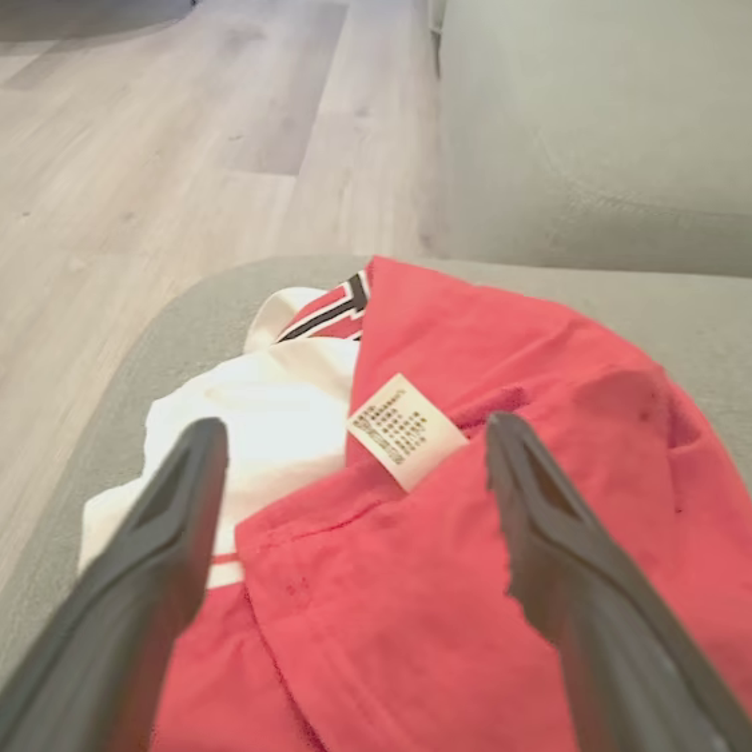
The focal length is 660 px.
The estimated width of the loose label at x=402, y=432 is 30 mm.
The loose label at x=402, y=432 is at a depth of 206 mm.
